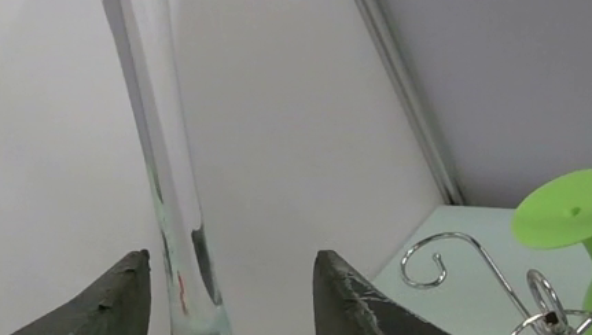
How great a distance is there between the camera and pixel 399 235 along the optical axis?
41.24 inches

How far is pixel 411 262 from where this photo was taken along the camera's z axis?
0.992 m

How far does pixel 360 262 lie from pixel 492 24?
1.367 ft

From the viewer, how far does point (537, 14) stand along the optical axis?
32.79 inches

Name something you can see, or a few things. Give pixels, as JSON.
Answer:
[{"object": "clear glass", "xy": [166, 161]}]

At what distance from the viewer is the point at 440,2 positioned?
36.22 inches

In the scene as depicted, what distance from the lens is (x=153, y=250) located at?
0.742 metres

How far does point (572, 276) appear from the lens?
814 mm

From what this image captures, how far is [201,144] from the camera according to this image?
0.794 meters

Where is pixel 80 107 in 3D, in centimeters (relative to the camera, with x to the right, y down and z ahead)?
(-25.7, -7.1, 68.3)

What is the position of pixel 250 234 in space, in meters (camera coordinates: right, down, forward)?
(-0.068, 0.096, 0.848)

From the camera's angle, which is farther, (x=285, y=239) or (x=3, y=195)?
(x=285, y=239)

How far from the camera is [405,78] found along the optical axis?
102.8cm

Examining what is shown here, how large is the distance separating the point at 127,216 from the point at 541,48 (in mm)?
610

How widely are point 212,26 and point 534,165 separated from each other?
1.812ft

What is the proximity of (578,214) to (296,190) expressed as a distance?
552mm

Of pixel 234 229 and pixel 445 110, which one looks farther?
pixel 445 110

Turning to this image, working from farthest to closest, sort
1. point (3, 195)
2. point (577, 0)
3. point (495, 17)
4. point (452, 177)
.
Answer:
point (452, 177) → point (495, 17) → point (577, 0) → point (3, 195)
